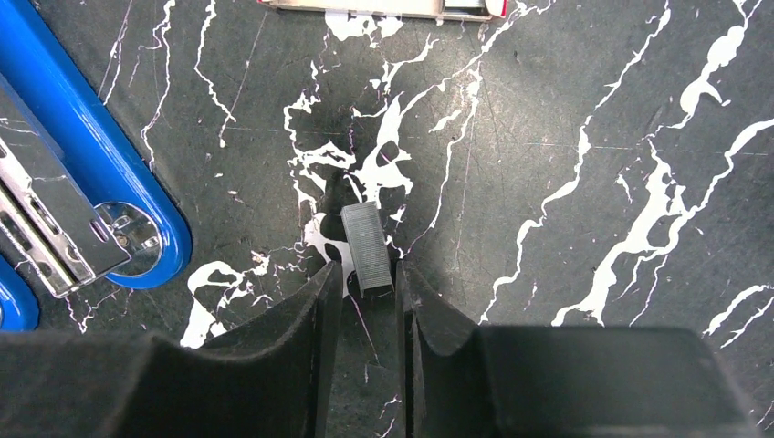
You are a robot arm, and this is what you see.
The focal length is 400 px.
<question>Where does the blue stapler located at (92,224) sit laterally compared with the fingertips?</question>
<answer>3 inches left</answer>
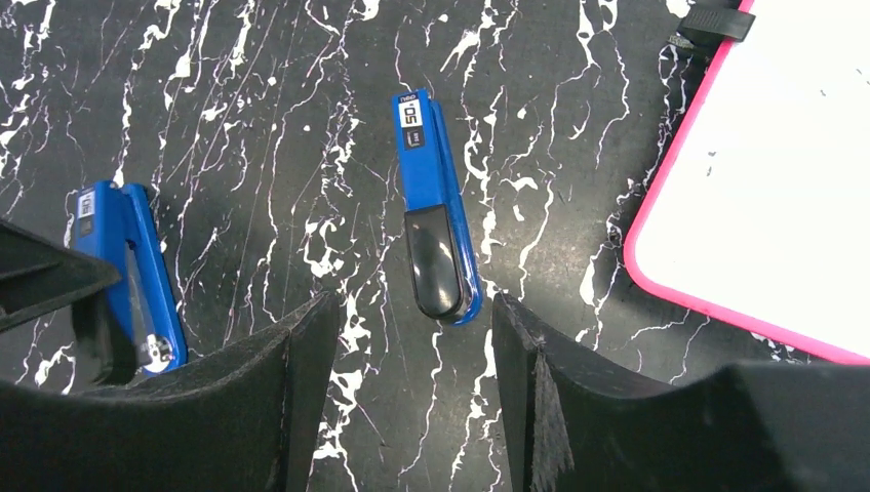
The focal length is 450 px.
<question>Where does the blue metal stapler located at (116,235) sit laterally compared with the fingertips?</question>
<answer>9 inches left</answer>
